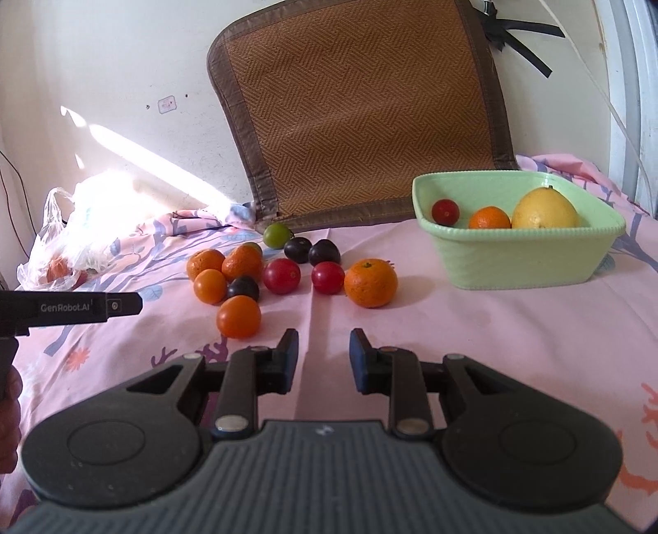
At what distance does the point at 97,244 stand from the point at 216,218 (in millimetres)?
195

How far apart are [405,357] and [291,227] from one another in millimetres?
306

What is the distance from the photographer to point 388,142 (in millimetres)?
386

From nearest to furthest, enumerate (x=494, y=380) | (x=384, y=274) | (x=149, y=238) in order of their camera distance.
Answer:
(x=494, y=380) < (x=384, y=274) < (x=149, y=238)

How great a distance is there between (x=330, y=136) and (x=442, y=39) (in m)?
0.213

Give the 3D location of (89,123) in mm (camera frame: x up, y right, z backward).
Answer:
(270, -444, -407)

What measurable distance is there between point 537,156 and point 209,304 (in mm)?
483

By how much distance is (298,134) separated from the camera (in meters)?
0.395

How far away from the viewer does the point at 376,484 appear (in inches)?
1.61

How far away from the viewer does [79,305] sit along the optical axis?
0.131 m

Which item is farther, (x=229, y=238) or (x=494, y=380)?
(x=229, y=238)

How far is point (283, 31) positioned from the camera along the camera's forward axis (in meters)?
0.319

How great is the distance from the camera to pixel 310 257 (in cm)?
26.4

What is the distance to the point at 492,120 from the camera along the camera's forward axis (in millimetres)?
344

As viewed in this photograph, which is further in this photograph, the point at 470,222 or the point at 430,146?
the point at 430,146

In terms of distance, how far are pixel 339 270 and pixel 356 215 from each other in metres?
0.154

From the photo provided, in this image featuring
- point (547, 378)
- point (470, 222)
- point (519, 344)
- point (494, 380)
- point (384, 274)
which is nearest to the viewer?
point (494, 380)

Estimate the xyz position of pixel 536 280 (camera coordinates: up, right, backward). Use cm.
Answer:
(-1.1, 14.9, -17.7)

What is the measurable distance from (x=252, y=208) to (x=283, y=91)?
7.09 inches

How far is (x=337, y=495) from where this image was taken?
1.53 inches

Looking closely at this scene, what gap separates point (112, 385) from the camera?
174 millimetres

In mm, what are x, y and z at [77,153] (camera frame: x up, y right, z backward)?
(226, -497, -439)

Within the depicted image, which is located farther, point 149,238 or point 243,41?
point 149,238
